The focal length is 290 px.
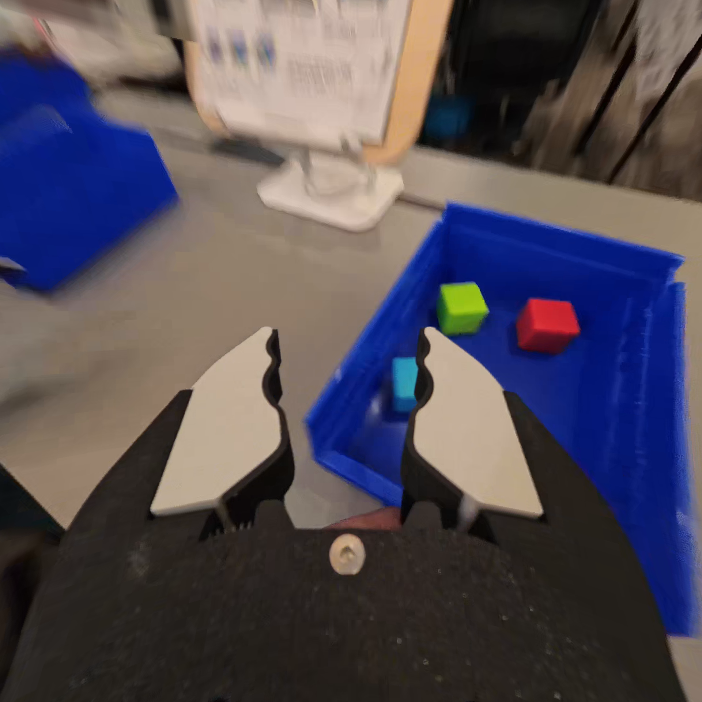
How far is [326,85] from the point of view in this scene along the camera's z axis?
0.338m

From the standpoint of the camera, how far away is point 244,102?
0.386 meters

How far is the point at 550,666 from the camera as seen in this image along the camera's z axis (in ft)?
0.127

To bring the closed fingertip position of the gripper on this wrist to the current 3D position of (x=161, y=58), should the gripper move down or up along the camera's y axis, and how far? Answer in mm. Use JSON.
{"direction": "up", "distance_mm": 1054}

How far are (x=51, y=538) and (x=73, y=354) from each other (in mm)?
230

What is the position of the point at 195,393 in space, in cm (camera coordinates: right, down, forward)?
(-4.6, 1.3, 8.8)

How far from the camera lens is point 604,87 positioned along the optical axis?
2284 millimetres

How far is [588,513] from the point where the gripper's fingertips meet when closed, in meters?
0.106

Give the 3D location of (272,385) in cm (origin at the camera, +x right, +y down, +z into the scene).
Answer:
(-2.6, 1.1, 9.8)

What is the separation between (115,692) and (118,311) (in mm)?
481

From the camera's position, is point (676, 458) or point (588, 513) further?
point (676, 458)

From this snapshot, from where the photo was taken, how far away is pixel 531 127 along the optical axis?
2.028 m

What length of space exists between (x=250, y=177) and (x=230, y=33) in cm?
22.2

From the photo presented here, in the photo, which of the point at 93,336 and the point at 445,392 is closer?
the point at 445,392

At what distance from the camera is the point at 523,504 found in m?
0.061

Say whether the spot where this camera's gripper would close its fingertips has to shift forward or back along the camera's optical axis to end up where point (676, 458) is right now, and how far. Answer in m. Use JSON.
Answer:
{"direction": "forward", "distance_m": 0.029}

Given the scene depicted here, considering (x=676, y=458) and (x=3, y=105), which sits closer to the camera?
(x=676, y=458)

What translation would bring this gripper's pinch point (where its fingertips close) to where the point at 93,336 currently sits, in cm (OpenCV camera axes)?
(-33.7, -0.9, 24.2)

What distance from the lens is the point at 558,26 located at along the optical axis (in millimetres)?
1163

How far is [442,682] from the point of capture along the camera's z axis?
0.037 metres

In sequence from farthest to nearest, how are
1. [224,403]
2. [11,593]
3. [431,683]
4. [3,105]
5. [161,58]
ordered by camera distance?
1. [161,58]
2. [3,105]
3. [11,593]
4. [224,403]
5. [431,683]

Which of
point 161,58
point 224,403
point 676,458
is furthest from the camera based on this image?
point 161,58

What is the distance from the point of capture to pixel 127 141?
50.6 centimetres

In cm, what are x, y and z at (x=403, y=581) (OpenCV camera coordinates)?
(0.8, 3.6, 4.6)

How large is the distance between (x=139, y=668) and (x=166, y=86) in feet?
5.012

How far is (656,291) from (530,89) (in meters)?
1.669

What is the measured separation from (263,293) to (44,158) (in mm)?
491
